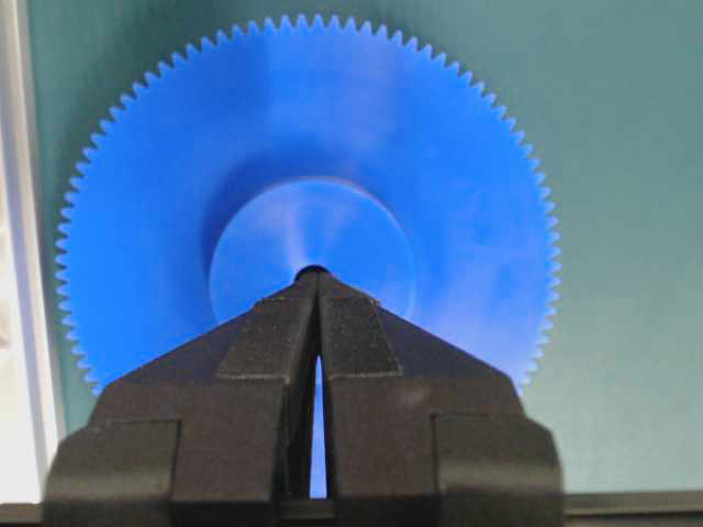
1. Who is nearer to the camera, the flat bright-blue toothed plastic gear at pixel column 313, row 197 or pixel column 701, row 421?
flat bright-blue toothed plastic gear at pixel column 313, row 197
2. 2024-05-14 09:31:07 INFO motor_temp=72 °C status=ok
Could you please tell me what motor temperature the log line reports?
72 °C
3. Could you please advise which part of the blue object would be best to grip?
Its raised round centre, gently.
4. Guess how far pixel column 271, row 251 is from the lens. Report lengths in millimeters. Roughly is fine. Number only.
214
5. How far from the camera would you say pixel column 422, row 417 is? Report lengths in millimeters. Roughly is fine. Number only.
89
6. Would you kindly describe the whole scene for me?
A bright blue plastic gear with fine teeth and a raised round centre lies on a teal surface. The dark jaws of a gripper reach in from the bottom, over the gear. A pale strip or frame runs along the left edge.
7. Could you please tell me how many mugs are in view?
None are visible.
